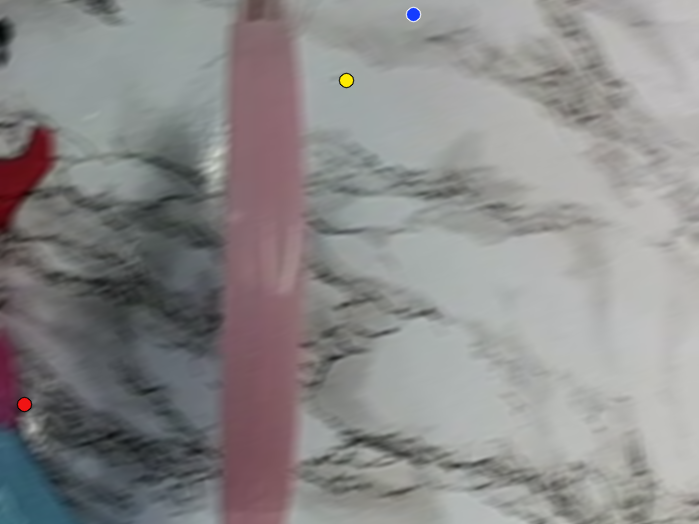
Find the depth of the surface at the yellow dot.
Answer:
About 25.9 centimetres from the camera.
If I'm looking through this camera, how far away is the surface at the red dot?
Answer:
Roughly 22.0 centimetres from the viewpoint.
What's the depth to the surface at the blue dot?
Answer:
Around 26.9 centimetres.
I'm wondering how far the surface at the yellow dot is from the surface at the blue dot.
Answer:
4.0 centimetres or so.
